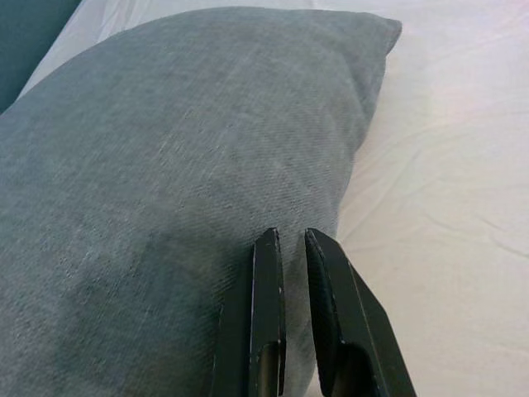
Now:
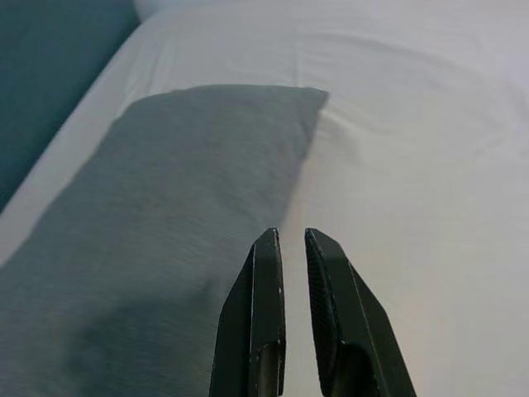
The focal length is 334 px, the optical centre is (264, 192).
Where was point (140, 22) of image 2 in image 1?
out of view
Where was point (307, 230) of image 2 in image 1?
on the gripper
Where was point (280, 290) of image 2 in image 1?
on the gripper
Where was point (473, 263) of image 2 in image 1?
out of view
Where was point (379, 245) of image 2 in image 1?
[428, 118]
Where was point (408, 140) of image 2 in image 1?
out of view
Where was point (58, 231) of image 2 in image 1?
out of view
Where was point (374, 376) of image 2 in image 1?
on the gripper
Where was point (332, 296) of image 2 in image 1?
on the gripper
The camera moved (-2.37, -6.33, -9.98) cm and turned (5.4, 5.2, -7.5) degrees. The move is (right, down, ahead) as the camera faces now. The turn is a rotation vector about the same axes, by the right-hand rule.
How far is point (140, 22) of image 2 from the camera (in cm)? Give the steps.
Match in image 1: out of view, so can't triangulate
Estimated depth ~ 82.1 cm
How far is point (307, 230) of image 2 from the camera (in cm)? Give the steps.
Match in image 1: it moves with the camera, so can't triangulate
Estimated depth ~ 10.6 cm
